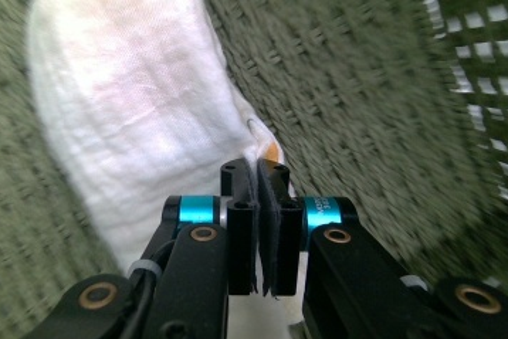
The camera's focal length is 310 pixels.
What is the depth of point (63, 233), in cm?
13.9
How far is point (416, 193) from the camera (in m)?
0.137
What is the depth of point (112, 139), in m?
0.126
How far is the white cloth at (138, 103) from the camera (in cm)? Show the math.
Actual size ≈ 8.2 cm
Opposite edges: (52, 150), (223, 58)
Size in pixels = √((223 - 52)² + (150 - 58)²) = 194 px
Distance = focal length × actual size / size in pixels = 310 × 8.2 / 194 = 13.1 cm
